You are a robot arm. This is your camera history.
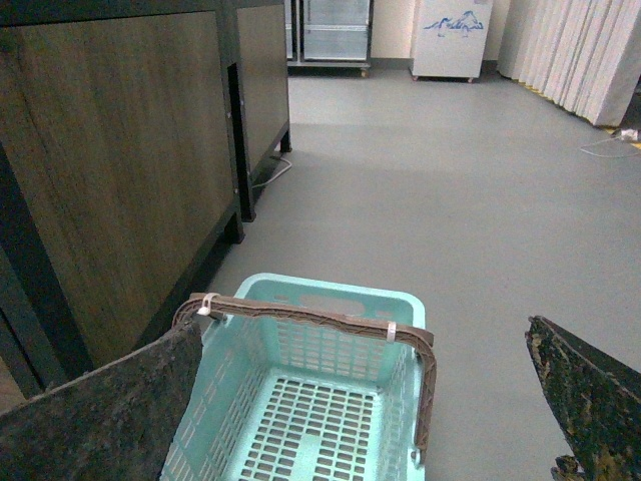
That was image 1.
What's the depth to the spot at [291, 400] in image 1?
25.7 in

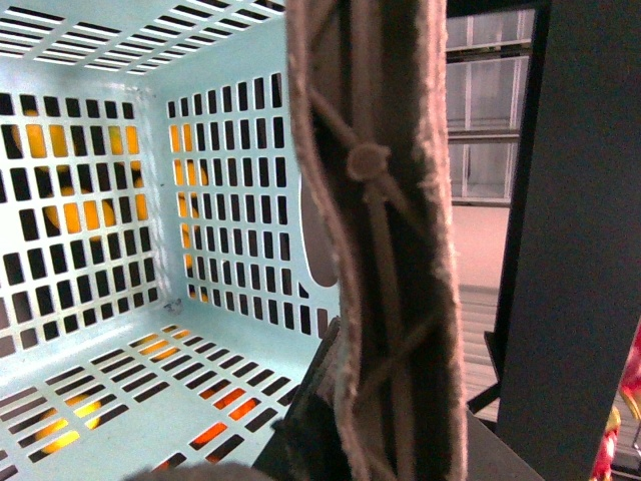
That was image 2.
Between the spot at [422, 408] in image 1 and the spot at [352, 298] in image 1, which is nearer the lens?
the spot at [422, 408] in image 1

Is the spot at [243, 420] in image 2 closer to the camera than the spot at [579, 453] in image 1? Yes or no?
no

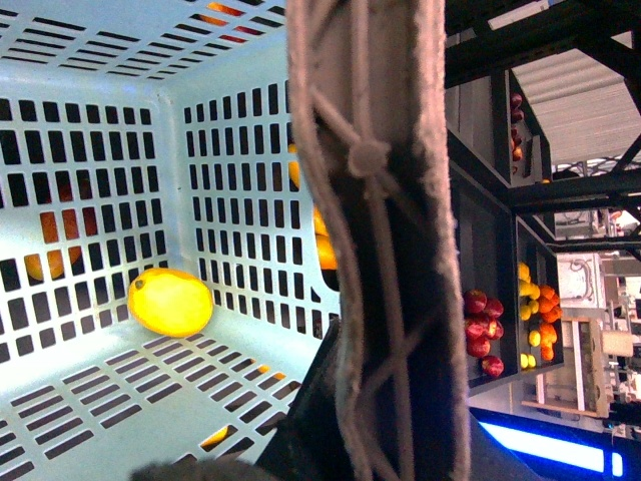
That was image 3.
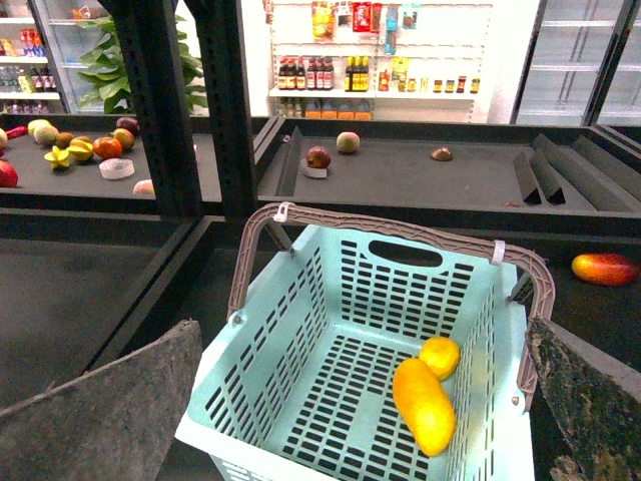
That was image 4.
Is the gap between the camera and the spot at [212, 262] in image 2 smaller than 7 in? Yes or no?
no

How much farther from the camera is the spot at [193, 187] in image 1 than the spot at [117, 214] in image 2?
18.1 in

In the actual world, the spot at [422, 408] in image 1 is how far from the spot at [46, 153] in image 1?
17.8 in

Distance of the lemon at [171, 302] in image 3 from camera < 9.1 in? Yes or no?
no

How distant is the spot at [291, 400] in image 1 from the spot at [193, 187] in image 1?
17.2 in

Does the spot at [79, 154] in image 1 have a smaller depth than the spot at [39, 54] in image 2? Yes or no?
no

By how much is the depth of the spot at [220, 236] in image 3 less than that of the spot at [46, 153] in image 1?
2.9 in

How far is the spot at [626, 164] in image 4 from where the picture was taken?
49.4 in

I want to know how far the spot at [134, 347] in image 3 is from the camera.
12.5 in

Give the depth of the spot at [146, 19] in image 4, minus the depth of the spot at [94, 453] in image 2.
18.8 in

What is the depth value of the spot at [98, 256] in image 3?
11.8 in

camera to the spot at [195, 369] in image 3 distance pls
11.4 in

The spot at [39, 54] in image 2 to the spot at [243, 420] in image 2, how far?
10.5 in

